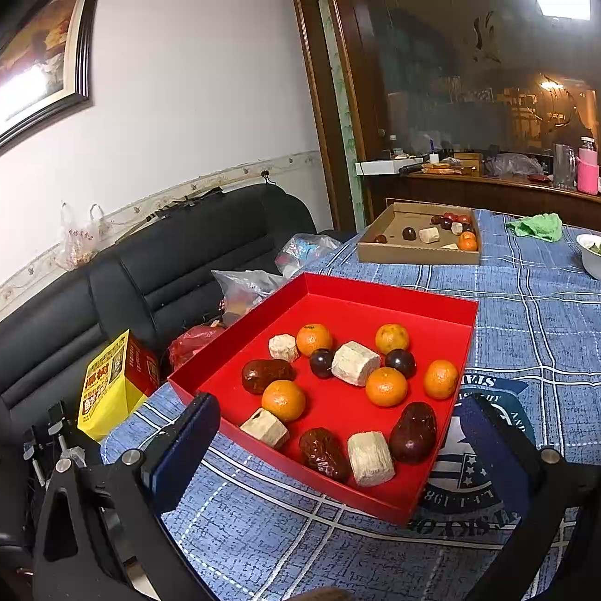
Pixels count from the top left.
Toward the dark round fruit seen at column 399, row 359, the cardboard tray seen at column 399, row 216 must move in the image in this vertical direction: down.
the depth move for the red tray seen at column 350, row 307 to reach the dark round fruit seen at column 399, row 359, relative to the camera, is closer
Pushing the orange seen at column 386, row 387 to the cardboard tray seen at column 399, row 216 moves it, in depth from the camera, farther
Along the image's vertical axis, the red tray seen at column 350, row 307 is displaced from the cardboard tray seen at column 399, row 216 in this direction: down.
